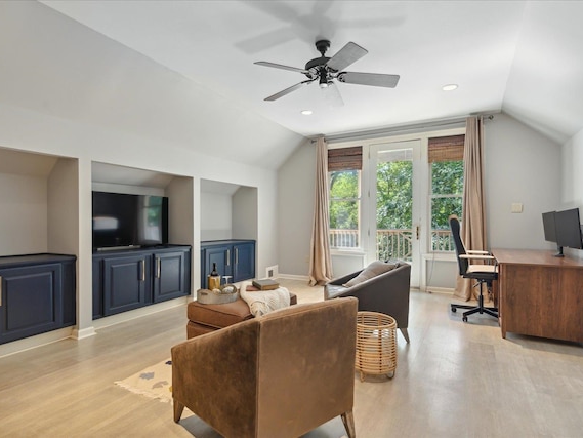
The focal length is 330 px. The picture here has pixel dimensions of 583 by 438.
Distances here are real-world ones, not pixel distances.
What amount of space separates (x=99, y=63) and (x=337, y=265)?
4.61m

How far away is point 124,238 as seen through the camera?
13.8ft

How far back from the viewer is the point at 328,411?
5.41 feet

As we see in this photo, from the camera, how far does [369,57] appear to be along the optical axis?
310 centimetres

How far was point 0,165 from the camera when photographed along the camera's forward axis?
3335 mm

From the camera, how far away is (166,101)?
377 centimetres

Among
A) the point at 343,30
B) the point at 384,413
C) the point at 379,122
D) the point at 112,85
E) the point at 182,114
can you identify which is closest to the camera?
the point at 384,413

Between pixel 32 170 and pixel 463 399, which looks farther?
pixel 32 170

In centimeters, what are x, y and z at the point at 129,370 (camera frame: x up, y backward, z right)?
(-121, -265, -128)

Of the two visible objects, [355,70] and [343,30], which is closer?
[343,30]

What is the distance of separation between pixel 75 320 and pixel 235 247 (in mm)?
2587

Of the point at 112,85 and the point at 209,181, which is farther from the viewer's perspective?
the point at 209,181

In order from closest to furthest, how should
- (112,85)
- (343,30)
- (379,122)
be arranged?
(343,30)
(112,85)
(379,122)

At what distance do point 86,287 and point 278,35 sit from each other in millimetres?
3096

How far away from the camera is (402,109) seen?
451 cm

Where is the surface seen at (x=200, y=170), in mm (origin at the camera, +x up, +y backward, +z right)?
(712, -4895, -1343)

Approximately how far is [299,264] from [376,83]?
4229 millimetres

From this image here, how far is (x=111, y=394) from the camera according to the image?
7.54 ft

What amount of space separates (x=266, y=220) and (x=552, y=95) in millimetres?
4587

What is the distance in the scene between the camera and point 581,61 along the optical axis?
239cm

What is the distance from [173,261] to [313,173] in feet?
9.97

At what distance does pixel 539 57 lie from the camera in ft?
8.96

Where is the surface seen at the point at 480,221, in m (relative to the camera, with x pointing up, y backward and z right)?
(-0.03, -4.69, 2.74)
